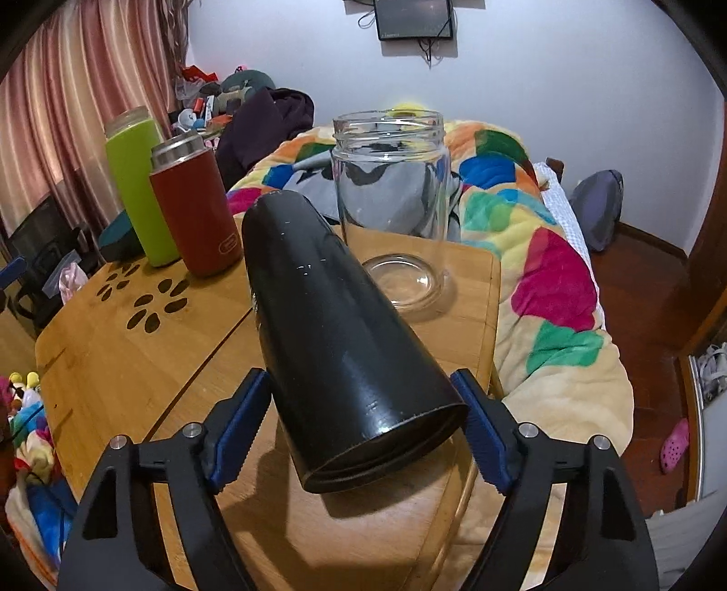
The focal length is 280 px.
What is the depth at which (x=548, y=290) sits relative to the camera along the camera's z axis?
30.7 cm

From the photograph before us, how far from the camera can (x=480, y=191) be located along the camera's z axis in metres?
0.438

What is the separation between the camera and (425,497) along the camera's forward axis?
3.82 inches

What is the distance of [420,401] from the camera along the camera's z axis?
0.242 ft

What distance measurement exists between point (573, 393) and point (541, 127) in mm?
1559

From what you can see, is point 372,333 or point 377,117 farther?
point 377,117

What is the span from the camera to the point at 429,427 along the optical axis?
9.4 centimetres

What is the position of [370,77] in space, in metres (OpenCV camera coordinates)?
(0.074, -1.309, 1.247)

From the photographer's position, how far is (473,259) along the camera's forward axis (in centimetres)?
21.7

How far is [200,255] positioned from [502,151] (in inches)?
28.12

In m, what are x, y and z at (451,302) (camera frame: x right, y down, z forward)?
(0.064, 0.000, 0.183)

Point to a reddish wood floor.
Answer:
(645,282)

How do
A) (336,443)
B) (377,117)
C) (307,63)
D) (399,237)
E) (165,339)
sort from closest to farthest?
(336,443), (377,117), (399,237), (165,339), (307,63)

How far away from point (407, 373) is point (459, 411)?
0.027 meters

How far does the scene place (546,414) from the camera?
204 mm

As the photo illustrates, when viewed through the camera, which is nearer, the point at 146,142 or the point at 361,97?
the point at 146,142

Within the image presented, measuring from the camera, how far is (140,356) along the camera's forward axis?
6.54 inches

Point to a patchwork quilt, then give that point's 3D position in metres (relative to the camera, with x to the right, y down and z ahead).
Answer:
[536,255], at (0.249, -0.065, 0.329)

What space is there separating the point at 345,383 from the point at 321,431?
0.63 inches
